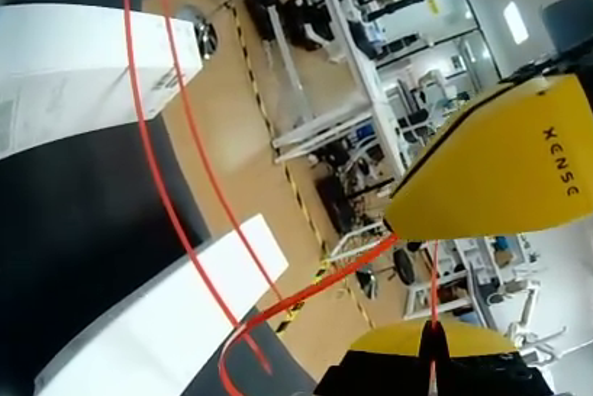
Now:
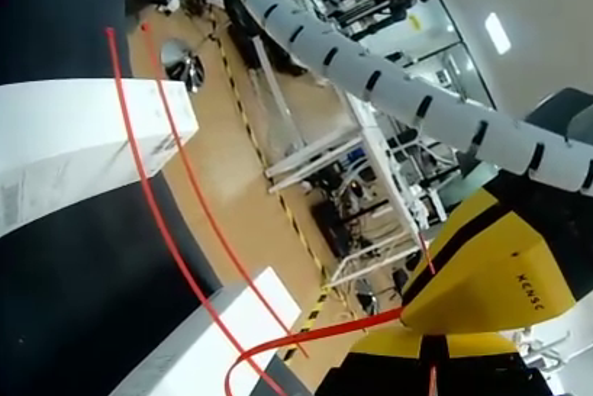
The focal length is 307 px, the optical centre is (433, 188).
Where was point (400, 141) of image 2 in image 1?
[411, 122]
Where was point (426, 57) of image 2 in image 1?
[443, 41]
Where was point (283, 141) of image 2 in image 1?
[292, 113]
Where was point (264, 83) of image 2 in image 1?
[277, 54]
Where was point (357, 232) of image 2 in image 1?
[360, 209]
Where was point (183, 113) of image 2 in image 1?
[187, 50]
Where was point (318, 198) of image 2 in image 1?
[323, 172]
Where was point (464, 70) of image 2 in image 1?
[480, 57]
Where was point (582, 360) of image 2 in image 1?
[575, 358]
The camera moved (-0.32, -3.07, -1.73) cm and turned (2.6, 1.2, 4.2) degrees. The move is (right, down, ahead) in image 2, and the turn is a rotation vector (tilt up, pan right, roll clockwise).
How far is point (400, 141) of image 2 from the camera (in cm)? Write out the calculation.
In image 1: (411, 122)
Lens distortion: small
Without the rotation = (411, 122) rotated by (-2.6, -1.2, -4.2) degrees = (401, 138)
Shift in y = 138 − 141 = -3 px, too small to triangulate
Estimated depth ≈ 291.0 cm
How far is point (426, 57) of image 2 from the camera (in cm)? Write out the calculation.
In image 1: (443, 41)
Lens distortion: too large to triangulate
Estimated depth ≈ 517.5 cm
